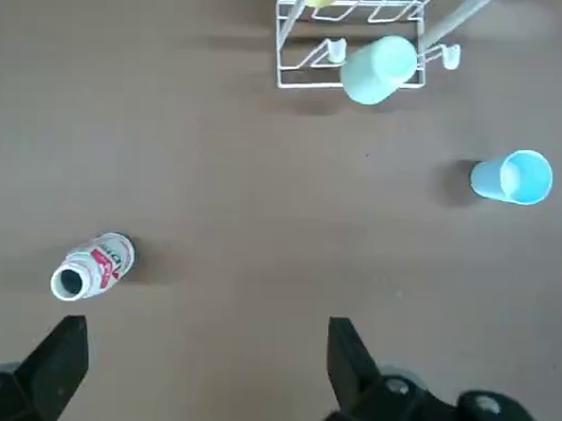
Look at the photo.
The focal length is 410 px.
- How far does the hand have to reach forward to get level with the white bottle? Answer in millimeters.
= 288
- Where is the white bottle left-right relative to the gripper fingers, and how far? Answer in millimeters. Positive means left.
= +148
